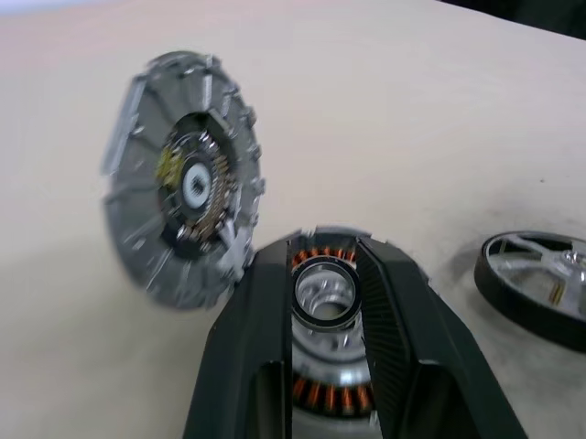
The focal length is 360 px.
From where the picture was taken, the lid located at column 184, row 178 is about 5.0 inches away.
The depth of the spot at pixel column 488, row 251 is 7.7 inches.
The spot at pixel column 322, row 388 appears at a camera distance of 5.2 inches.
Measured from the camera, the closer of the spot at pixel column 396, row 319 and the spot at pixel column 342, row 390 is the spot at pixel column 396, row 319.
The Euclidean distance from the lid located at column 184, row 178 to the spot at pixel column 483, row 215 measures 7.9 inches.
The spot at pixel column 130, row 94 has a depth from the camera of 3.8 inches.
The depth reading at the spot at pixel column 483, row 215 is 9.4 inches.
